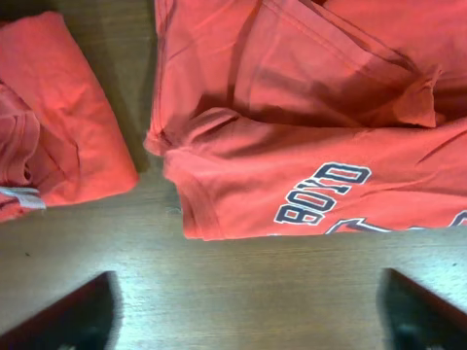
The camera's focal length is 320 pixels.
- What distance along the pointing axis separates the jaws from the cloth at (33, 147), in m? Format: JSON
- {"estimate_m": 0.211}
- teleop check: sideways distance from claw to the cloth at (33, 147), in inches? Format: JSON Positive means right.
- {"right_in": -8.3}
